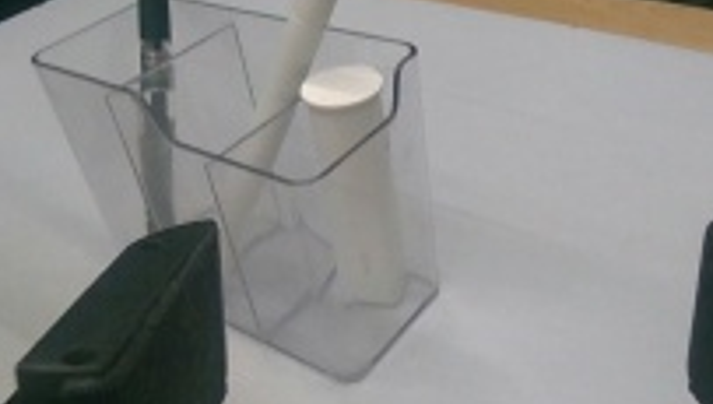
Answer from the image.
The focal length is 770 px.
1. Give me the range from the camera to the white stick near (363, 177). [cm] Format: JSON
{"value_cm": 23.0}
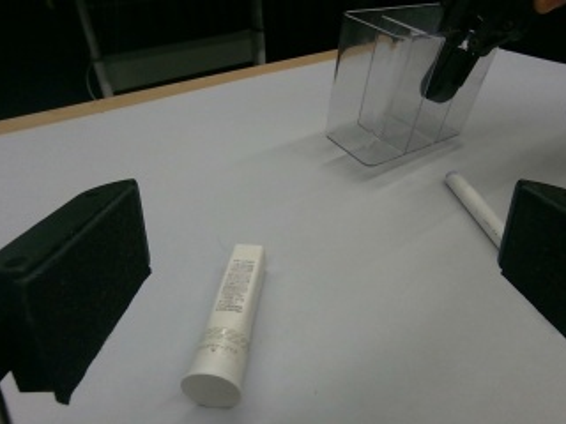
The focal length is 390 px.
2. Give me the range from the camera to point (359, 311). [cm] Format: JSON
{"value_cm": 21.4}
